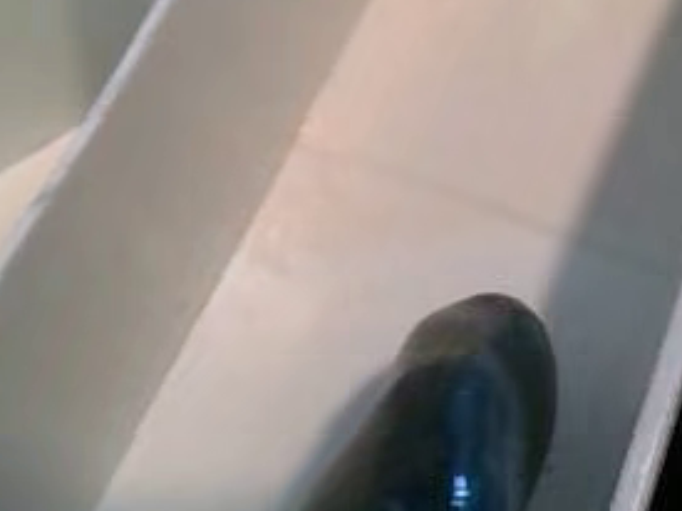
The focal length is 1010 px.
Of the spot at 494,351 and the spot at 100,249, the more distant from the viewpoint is the spot at 100,249.
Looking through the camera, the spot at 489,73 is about 13.4 cm away.
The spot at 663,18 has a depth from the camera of 13.0 cm.
